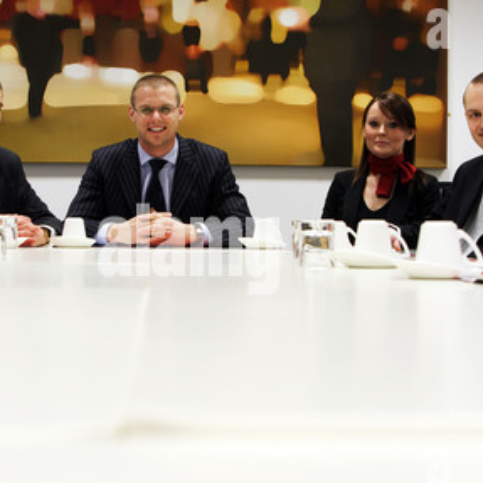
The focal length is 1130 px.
What's the minimum gripper opening that fits around the white coffee cup located at 445,244?
0.07 m
Along whichever side is longest, how long is the white coffee cup located at 445,244?
0.10 m
Give an estimate of the distance between the white coffee cup located at 445,244 and the red scarf located at 391,172.
1.95 m
Between the white coffee cup located at 445,244 and the red scarf located at 391,172, which is further from where the shot was taken?
the red scarf
